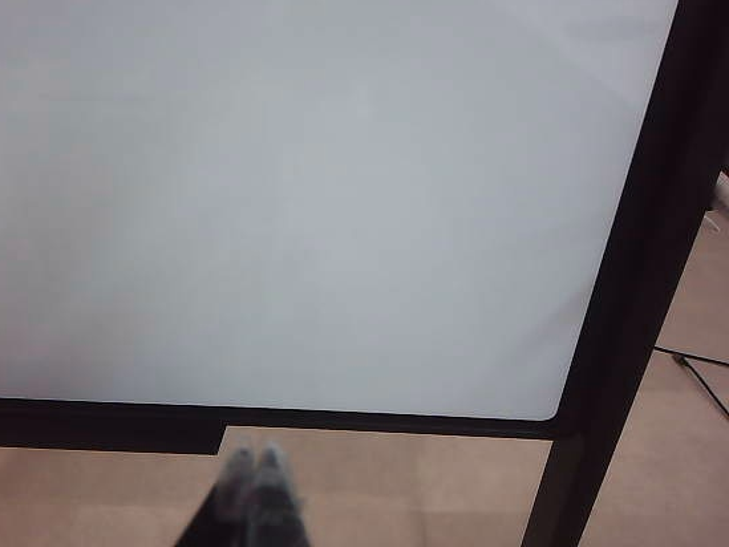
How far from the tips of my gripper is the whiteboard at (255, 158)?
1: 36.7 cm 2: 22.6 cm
2
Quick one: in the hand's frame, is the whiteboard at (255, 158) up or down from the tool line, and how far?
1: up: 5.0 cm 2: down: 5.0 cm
2
